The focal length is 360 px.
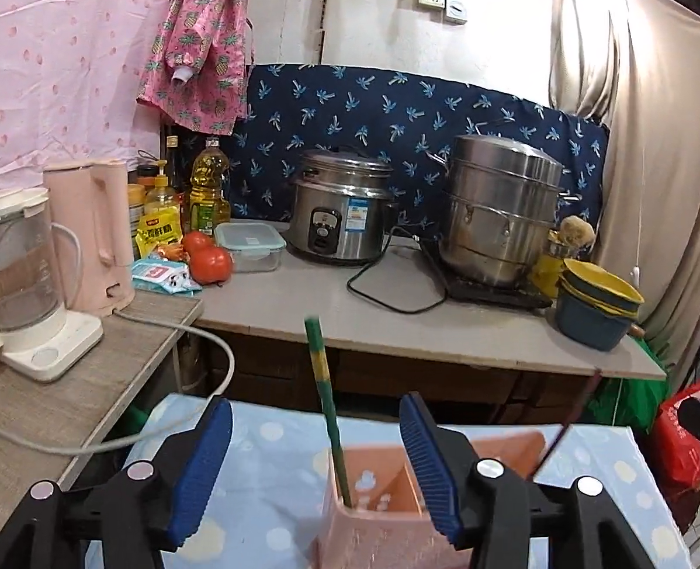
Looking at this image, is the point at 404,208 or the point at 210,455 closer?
the point at 210,455

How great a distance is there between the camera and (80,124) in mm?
592

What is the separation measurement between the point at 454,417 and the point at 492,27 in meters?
1.250

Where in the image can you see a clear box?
[250, 245]

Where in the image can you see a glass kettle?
[16,288]

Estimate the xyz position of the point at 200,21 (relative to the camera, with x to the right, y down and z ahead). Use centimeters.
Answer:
(-35.7, -68.5, 68.1)

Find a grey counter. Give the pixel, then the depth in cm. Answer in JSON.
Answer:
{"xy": [372, 329], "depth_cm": 61.9}

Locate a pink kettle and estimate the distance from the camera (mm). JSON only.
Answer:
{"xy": [92, 236], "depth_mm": 415}

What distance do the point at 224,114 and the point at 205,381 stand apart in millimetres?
736

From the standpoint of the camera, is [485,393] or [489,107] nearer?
[485,393]

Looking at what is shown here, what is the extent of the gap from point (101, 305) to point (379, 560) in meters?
0.508

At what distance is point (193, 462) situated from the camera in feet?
0.244

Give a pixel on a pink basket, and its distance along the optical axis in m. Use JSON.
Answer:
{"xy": [384, 522], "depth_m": 0.187}

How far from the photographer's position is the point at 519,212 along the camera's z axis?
2.304 ft

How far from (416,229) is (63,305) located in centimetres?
101.2

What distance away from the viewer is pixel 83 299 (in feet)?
1.425

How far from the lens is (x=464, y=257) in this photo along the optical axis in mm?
787

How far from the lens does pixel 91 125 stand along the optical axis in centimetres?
64.0

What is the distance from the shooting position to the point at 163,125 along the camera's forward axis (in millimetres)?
870

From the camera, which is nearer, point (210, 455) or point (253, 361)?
point (210, 455)

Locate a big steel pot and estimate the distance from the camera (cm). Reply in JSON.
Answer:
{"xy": [503, 212], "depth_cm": 70.0}

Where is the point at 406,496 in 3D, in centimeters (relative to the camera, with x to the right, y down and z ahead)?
(4.9, 16.8, 25.0)

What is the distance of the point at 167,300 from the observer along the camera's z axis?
55.0cm
